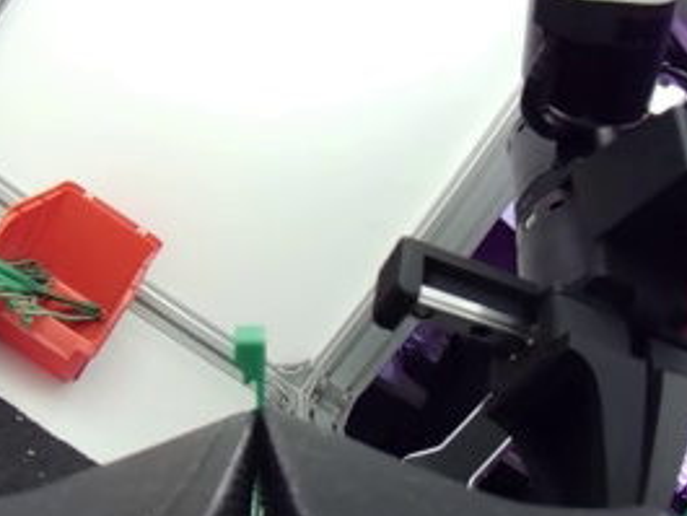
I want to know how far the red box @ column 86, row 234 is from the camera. 665 millimeters.
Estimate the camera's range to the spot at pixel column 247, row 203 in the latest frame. 800 millimeters.
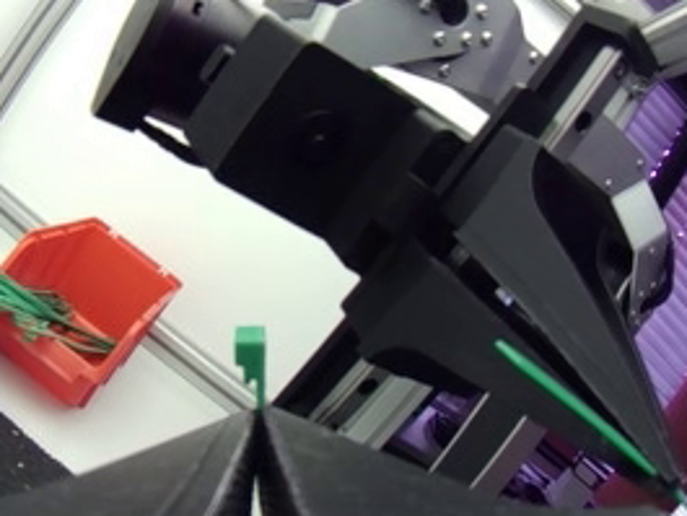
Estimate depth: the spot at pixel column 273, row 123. 139 millimeters.
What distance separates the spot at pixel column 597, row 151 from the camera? 308 millimeters.
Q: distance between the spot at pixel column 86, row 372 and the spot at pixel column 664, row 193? 2714 millimeters.
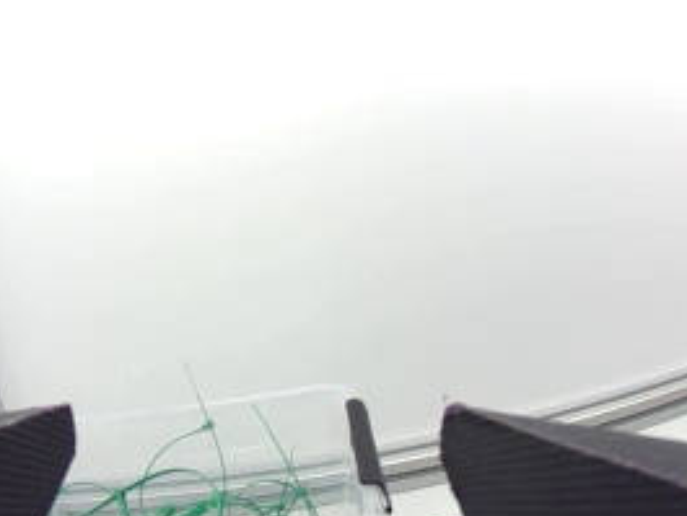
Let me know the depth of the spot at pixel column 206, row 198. 538 millimeters.
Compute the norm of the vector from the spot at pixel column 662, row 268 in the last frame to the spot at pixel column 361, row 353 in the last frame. 358 millimeters.
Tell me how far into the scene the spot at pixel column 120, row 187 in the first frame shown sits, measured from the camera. 775 millimeters.
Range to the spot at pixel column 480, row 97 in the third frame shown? 543 millimeters.
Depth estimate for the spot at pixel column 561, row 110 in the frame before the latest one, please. 154 millimeters.
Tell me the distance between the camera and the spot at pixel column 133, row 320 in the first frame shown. 756 millimeters.
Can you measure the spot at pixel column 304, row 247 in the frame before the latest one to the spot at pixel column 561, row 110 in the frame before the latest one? 668 millimeters.
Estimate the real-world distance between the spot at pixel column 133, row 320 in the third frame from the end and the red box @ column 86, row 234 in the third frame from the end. 148 millimeters.
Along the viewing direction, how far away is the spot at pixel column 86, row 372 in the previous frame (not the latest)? 487 millimeters.
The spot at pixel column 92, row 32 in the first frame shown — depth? 719 millimeters.
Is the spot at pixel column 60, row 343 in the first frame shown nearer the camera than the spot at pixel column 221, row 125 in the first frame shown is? Yes.
